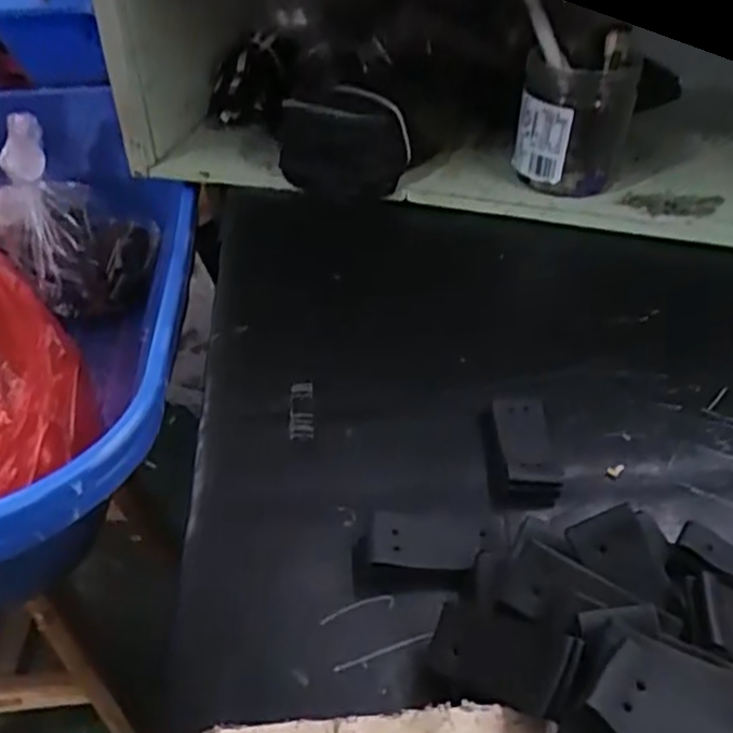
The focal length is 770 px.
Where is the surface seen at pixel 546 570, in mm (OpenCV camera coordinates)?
(69, 78, 294)

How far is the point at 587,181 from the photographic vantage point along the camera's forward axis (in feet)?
1.979

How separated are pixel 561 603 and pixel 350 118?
0.401m

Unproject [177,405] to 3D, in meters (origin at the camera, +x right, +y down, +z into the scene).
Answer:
(-0.373, 0.078, 1.522)

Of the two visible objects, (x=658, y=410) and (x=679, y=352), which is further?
(x=679, y=352)

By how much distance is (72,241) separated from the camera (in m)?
0.725

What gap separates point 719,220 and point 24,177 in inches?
23.18

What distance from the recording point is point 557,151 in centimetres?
57.0

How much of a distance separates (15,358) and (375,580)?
0.976 ft

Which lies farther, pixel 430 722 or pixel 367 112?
pixel 367 112

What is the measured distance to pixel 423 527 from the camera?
347 mm

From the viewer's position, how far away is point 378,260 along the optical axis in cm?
66.6

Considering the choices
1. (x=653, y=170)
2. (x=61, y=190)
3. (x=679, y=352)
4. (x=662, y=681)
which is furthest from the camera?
(x=61, y=190)

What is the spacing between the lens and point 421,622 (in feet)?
1.030

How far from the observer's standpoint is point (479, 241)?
61.9 cm

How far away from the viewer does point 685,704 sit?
0.236 meters

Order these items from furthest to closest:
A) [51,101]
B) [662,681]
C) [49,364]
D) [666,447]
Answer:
1. [51,101]
2. [49,364]
3. [666,447]
4. [662,681]

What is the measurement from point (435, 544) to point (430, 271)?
348 millimetres

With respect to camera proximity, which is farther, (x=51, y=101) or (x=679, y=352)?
(x=51, y=101)

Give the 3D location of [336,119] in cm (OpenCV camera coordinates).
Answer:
(-2.1, -17.9, 55.6)

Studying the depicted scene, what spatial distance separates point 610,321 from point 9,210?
54.2cm

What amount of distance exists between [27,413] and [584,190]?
0.438m

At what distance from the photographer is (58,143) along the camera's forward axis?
78.0cm
